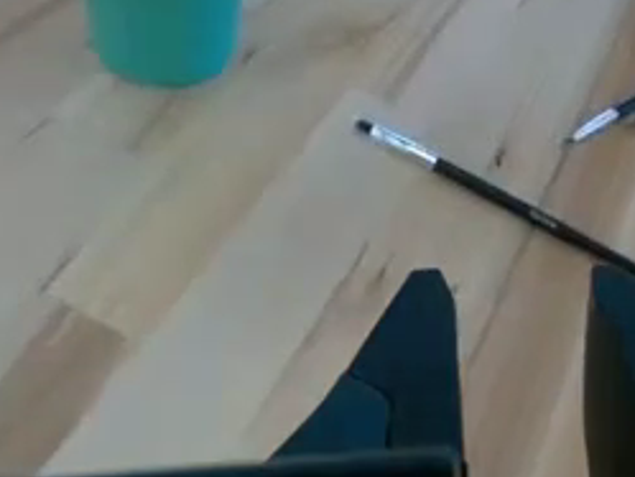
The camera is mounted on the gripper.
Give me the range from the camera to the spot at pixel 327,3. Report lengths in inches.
Approx. 15.5 inches.
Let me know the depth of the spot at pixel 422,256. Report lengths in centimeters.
Approx. 31.4 centimeters.
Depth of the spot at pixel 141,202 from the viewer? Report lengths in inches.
Approx. 12.4 inches.
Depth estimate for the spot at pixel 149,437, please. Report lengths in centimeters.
Approx. 26.4 centimeters.
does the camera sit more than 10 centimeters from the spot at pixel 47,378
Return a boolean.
True
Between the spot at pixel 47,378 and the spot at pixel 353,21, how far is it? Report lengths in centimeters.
Approx. 21.0 centimeters.
